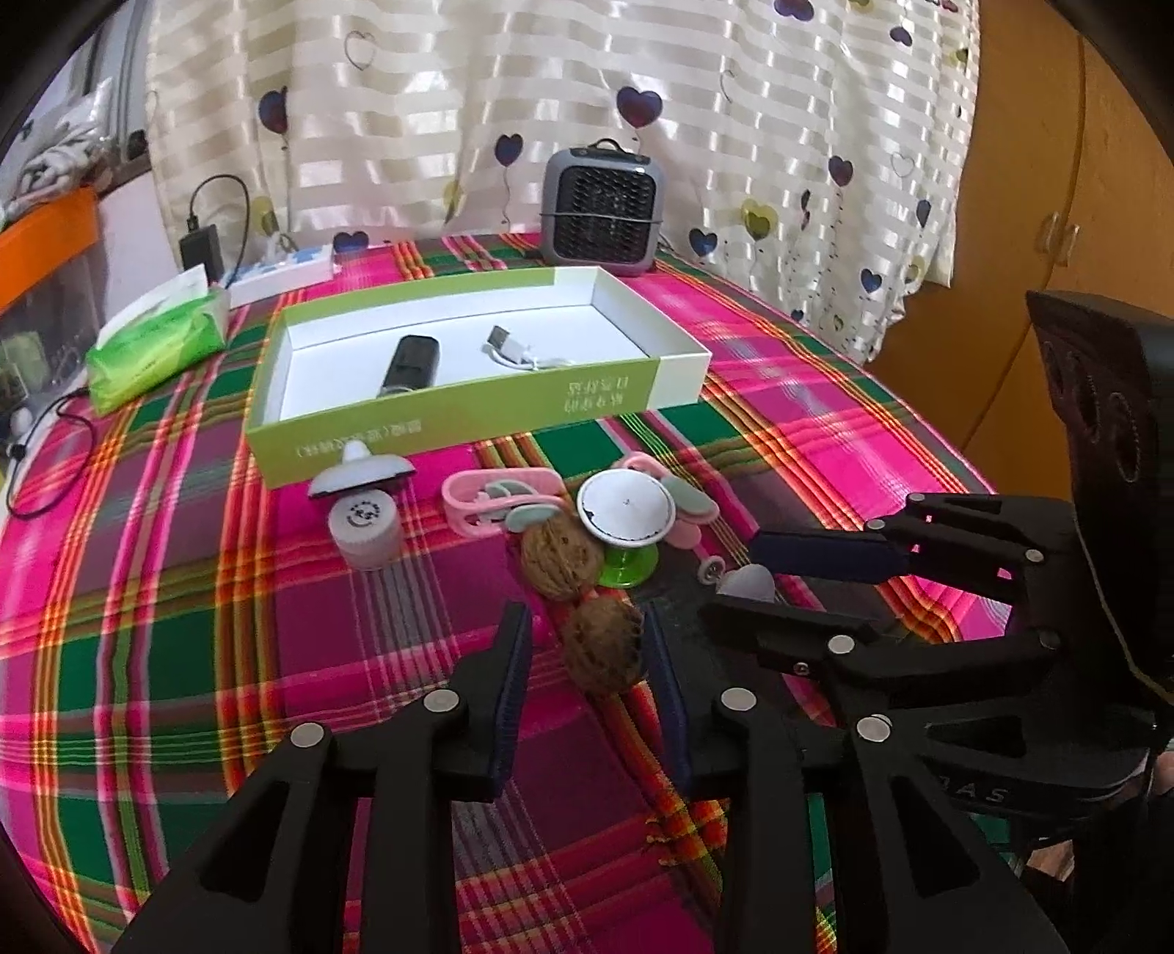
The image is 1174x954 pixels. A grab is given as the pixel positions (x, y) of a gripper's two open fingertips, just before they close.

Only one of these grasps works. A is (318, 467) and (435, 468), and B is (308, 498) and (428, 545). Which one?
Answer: B

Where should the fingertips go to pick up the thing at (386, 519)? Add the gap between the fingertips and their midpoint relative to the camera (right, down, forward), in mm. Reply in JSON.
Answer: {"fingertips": [[291, 561], [450, 469]], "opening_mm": 79, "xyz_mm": [-86, 6, 167]}

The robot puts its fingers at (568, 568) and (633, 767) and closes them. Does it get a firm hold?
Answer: No

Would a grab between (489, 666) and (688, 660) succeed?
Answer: Yes

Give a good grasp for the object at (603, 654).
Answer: [[525, 666], [654, 655]]

